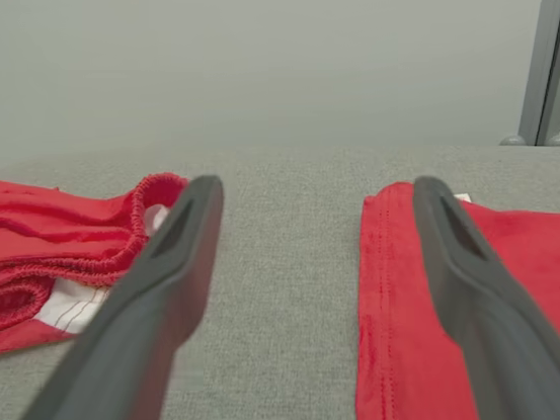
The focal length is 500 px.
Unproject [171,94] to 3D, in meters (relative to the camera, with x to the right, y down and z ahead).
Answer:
(-0.162, -0.175, 0.755)

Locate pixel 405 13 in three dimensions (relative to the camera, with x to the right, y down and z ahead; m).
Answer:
(0.170, -0.267, 0.635)

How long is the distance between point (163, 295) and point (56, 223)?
26.5cm

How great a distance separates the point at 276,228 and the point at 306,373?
120mm

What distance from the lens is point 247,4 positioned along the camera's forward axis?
0.661 m

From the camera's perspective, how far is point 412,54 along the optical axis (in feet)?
2.178

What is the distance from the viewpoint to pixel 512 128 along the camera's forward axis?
702 mm

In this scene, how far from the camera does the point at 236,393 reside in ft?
0.785

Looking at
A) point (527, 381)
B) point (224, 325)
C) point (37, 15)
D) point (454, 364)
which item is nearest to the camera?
point (527, 381)

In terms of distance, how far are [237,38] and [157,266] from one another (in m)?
0.659

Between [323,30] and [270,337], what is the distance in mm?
515

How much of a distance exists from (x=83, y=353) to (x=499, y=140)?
74.9 centimetres

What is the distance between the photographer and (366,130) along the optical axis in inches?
29.08

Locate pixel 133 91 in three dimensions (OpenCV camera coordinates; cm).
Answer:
(-22.1, -18.1, 76.2)

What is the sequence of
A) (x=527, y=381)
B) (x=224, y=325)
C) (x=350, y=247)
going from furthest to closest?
(x=350, y=247) → (x=224, y=325) → (x=527, y=381)

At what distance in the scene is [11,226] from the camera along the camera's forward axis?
31.0cm

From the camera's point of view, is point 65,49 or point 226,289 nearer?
point 226,289

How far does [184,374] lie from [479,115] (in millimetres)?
603

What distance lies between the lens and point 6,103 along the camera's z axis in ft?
2.645

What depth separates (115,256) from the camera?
288 millimetres

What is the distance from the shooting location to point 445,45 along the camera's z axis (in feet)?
2.134

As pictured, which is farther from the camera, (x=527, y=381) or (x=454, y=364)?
(x=454, y=364)

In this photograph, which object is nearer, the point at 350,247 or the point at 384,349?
the point at 384,349
